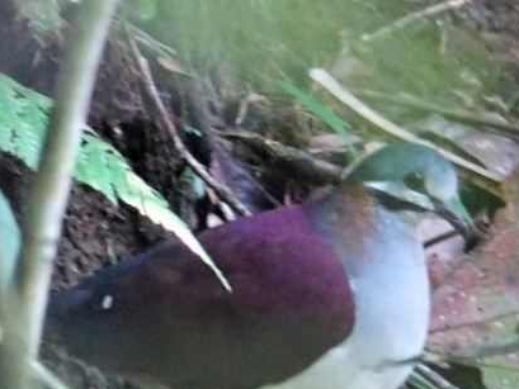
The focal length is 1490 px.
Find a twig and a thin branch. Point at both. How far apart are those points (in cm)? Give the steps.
Twig: pixel (404, 134), depth ≈ 78.5 cm
Thin branch: pixel (179, 138), depth ≈ 75.9 cm
Offset across the image ≈ 11.7 cm
Depth offset = 78.5 − 75.9 = 2.6 cm
Straight-line distance = √(offset across the image² + depth offset²) = √(11.7² + 2.6²) = 12.0 cm
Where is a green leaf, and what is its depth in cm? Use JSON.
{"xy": [27, 134], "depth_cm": 71.1}
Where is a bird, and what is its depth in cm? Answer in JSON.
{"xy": [277, 314], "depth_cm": 77.0}
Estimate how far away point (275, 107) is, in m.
0.774
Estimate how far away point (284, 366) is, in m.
0.772
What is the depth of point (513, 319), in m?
0.827
